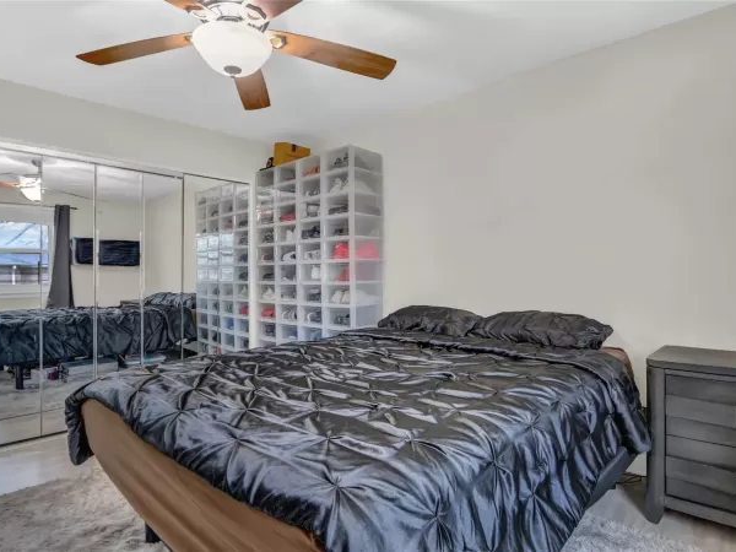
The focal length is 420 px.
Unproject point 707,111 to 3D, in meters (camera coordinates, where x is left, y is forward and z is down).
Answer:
(-1.80, 2.20, -0.87)

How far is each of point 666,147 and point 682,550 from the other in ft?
6.46

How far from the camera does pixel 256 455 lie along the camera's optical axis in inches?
41.1

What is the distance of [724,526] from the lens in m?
1.86

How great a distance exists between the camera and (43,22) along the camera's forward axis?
88.7 inches

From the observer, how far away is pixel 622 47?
97.5 inches

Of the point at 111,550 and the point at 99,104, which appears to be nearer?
the point at 111,550

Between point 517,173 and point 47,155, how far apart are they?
3.47 metres

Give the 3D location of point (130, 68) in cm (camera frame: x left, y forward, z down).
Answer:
(155, 272, -136)

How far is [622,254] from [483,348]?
104 cm

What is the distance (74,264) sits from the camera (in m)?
3.32

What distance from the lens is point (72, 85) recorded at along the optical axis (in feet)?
9.69

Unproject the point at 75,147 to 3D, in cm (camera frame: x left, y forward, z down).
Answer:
(220, 312, -96)

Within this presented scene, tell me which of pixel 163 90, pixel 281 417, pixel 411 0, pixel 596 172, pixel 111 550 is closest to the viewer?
pixel 281 417

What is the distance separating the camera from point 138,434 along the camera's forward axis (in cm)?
144

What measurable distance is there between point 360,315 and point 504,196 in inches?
59.5

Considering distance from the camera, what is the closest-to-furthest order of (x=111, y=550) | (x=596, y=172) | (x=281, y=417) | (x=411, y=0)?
(x=281, y=417) < (x=111, y=550) < (x=411, y=0) < (x=596, y=172)

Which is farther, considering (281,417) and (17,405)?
(17,405)

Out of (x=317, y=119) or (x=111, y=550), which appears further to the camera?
(x=317, y=119)

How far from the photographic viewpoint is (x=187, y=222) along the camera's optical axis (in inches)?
157

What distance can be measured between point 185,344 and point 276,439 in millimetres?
3351

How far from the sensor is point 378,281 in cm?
370

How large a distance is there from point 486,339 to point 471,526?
1.67 meters
